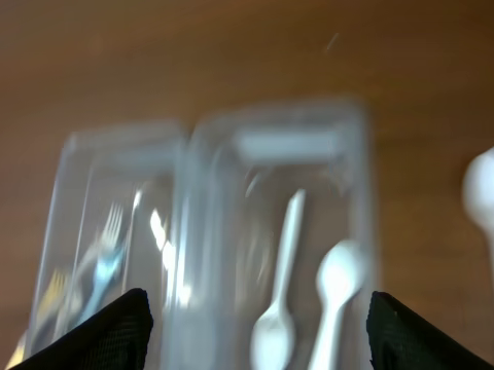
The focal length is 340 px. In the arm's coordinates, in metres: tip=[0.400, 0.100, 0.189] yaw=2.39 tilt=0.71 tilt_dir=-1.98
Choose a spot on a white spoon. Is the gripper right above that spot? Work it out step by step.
White spoon: at (342, 270)
Spot straight below the gripper: (324, 277)
Gap right in the image ≈ 0.015 m
Gap up in the image ≈ 0.006 m
Image right, in the arm's axes = (cos(yaw), sin(yaw)) = (cos(2.39), sin(2.39)) = (-0.731, 0.683)
Image up, in the arm's axes = (-sin(yaw), cos(yaw)) = (-0.683, -0.731)
Move = gap right · image right + gap up · image up = 0.015 · (-0.731, 0.683) + 0.006 · (-0.683, -0.731) = (-0.015, 0.006) m
New position = tip + move = (0.400, 0.100) + (-0.015, 0.006) = (0.385, 0.106) m
Distance to move = √((-0.015)² + 0.006²) = 0.016 m
Lined up (within 0.02 m)? 0.016 < 0.02, so yes
